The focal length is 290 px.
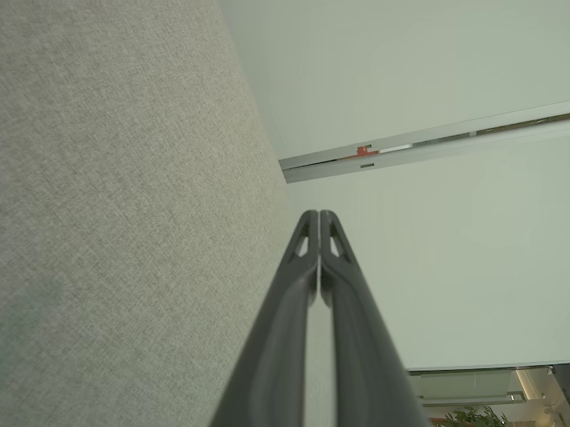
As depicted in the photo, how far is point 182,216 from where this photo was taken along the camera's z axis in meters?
0.217

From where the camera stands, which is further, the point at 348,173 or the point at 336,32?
the point at 348,173

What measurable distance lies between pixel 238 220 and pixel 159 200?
9.7 cm

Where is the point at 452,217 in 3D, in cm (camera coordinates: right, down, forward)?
(46.7, 1.2, 76.2)

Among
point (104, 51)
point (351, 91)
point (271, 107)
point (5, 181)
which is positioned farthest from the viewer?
point (271, 107)

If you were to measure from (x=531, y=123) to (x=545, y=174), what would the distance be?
14.3cm

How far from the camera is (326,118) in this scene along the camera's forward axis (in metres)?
0.682

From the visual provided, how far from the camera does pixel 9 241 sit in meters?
0.126

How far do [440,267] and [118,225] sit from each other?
0.918 meters

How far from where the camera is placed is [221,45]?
1.024ft

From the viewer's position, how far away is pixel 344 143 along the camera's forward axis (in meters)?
0.707

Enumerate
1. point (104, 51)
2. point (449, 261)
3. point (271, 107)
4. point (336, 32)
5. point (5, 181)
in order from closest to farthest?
point (5, 181)
point (104, 51)
point (336, 32)
point (271, 107)
point (449, 261)

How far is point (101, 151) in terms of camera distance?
16.6cm

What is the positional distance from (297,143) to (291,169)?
0.077m

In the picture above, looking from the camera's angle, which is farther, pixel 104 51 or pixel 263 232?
pixel 263 232

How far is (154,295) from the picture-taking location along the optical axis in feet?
0.615

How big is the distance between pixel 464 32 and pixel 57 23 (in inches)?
26.15

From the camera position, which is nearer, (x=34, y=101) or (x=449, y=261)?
(x=34, y=101)

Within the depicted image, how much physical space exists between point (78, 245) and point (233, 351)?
0.155 m

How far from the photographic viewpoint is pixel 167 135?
0.214 m

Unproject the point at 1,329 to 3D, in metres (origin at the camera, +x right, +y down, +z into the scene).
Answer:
(-0.114, 0.047, 0.120)

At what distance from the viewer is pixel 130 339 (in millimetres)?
171

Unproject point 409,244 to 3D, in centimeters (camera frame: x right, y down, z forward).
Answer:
(37.3, 9.1, 83.6)
